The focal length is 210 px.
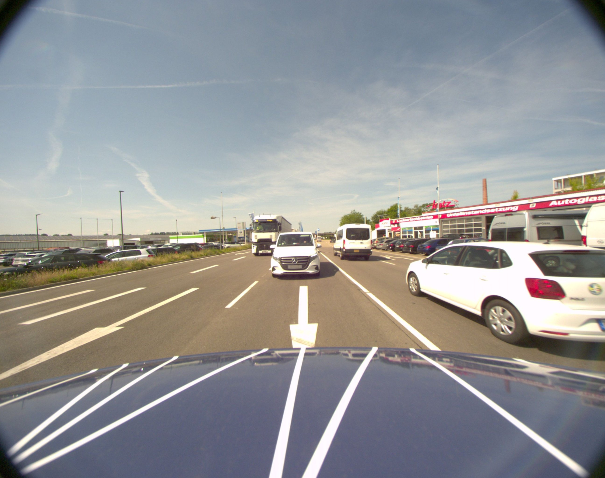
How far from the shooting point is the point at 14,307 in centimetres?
566

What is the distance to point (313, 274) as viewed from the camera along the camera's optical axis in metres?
8.45

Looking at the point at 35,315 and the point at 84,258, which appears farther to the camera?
the point at 84,258

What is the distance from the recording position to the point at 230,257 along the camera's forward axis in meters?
20.3

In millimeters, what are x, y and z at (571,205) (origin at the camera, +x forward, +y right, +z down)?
(20127, 25386, -3449)

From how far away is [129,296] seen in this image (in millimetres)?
6653

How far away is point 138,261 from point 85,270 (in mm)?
2487

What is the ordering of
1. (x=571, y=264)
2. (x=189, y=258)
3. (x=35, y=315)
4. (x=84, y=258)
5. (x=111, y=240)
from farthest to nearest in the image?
(x=111, y=240) > (x=189, y=258) > (x=84, y=258) > (x=35, y=315) > (x=571, y=264)

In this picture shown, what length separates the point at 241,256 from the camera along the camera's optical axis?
833 inches

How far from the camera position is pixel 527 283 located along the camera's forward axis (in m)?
2.77

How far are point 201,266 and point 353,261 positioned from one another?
1010 centimetres

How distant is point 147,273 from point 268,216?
10.9m

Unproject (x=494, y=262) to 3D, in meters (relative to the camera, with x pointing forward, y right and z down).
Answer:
(3.35, 3.02, 0.33)

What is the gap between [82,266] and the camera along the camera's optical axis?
31.4ft

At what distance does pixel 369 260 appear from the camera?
13.9 metres

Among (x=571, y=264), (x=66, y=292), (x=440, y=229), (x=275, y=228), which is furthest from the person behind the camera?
(x=440, y=229)

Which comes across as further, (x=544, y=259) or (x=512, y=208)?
(x=512, y=208)

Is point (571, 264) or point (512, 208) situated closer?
point (571, 264)

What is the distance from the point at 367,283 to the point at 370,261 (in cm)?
663

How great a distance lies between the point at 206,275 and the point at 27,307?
17.4ft

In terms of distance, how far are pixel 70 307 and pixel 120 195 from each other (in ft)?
81.0

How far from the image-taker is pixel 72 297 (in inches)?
263

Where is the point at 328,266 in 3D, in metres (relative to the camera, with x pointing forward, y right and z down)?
(12.43, 1.48, 1.45)
